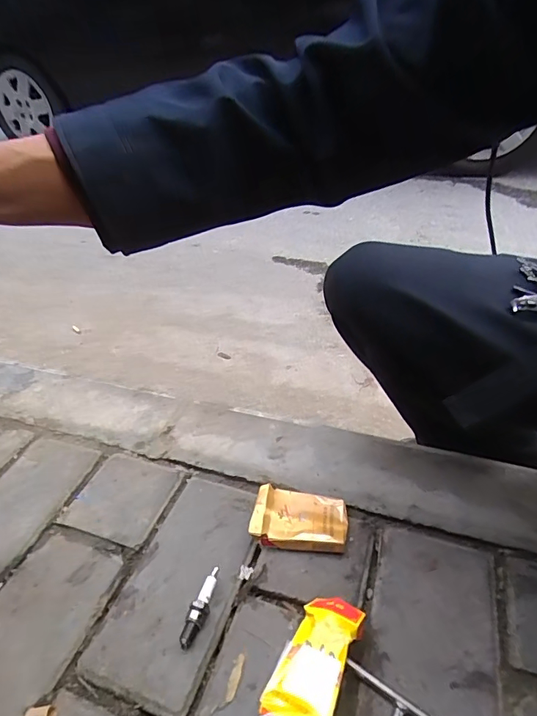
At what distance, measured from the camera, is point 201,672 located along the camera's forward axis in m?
0.407

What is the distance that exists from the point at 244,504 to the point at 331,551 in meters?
0.123

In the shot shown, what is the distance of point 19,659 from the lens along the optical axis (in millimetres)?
421

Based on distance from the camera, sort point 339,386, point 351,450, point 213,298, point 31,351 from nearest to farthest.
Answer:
point 351,450
point 339,386
point 31,351
point 213,298

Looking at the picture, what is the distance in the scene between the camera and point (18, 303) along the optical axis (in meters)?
1.364

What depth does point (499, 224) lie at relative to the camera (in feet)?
5.357

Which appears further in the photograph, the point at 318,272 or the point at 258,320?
the point at 318,272

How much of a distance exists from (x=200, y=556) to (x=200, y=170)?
406mm

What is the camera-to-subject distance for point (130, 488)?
1.880ft

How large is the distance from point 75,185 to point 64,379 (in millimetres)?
566

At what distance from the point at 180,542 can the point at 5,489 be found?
0.266 meters

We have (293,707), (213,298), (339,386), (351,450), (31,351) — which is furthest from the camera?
(213,298)

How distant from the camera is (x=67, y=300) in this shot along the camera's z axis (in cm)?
138.2

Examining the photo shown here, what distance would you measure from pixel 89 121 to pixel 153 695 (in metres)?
0.470

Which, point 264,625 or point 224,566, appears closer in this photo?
point 264,625

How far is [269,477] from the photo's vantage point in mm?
577

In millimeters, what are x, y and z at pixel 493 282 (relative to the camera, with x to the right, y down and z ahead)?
(231, -78, 449)

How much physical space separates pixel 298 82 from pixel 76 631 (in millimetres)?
522

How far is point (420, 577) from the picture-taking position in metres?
0.460

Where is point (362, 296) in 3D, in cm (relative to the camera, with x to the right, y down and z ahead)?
(10.1, -6.6, 47.1)

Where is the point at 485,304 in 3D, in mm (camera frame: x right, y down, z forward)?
(213, -52, 429)

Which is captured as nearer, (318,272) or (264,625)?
(264,625)

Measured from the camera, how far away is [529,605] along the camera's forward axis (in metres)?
0.438
